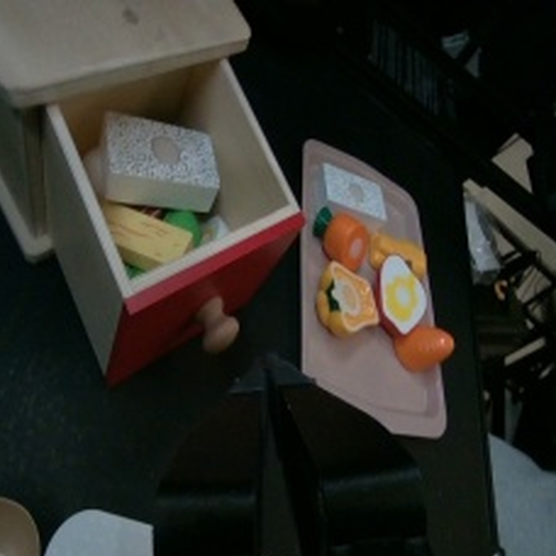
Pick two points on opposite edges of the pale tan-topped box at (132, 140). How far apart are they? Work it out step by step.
Physical size ≈ 15.8 cm
Edges: (1, 206), (237, 88)
Size in the image = sqrt((237 - 1)^2 + (206 - 88)^2) = 264 px
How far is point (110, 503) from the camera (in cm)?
21.9
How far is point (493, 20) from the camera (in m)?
0.598
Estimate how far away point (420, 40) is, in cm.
61.2
